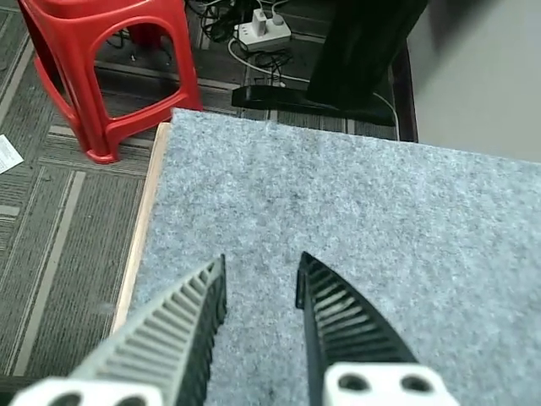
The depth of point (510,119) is 0.706 metres.
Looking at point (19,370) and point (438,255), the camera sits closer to point (438,255).
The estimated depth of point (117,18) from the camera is 0.695 metres.
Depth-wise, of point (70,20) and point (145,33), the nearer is point (70,20).
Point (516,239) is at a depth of 0.228 metres.
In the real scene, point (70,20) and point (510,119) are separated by 0.797 metres, point to point.
